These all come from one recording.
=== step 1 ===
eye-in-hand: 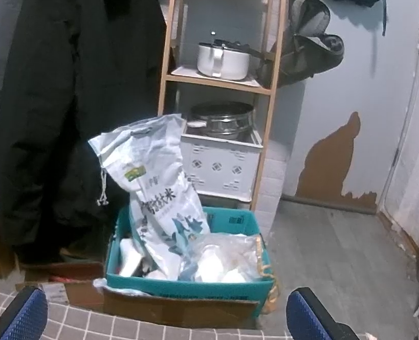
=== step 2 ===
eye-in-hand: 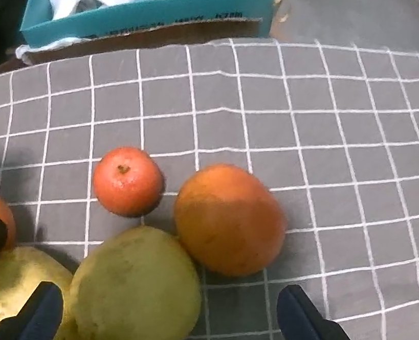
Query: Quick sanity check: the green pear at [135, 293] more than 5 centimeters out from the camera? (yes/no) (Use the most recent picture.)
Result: yes
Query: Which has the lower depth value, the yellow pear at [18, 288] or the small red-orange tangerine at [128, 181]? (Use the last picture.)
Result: The yellow pear is closest.
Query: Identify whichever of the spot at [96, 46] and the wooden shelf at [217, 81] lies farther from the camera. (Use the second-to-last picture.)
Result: The farther one is the wooden shelf at [217, 81].
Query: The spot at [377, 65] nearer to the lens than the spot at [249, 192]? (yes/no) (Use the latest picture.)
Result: no
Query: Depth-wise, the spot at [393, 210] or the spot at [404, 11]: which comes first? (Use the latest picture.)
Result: The spot at [393, 210] is closer.
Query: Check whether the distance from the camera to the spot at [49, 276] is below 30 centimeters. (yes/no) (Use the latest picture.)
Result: yes
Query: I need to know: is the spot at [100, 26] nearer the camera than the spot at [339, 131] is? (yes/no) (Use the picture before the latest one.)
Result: yes
